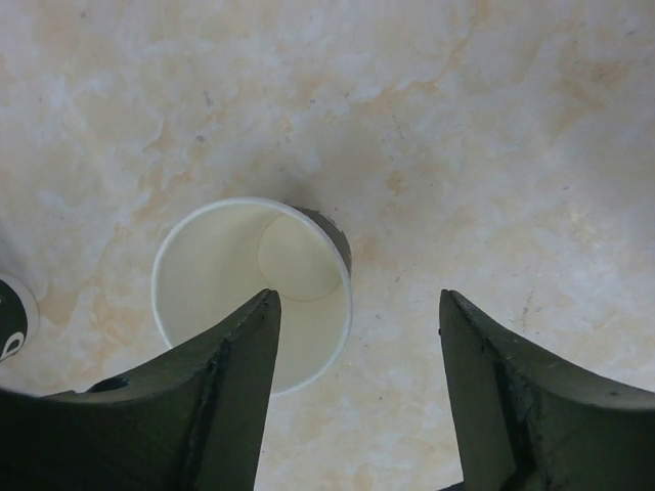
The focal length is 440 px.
<question>How far to go forward till I'm level with the cup at (301, 256)?</question>
<answer>4.1 inches</answer>
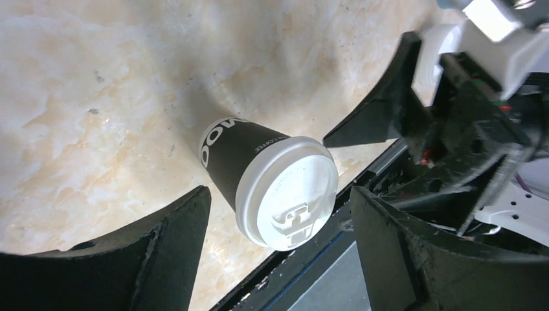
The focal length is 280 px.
<question>How far to go forward till I'm level with the lid at (287, 191)?</question>
<answer>0.9 inches</answer>
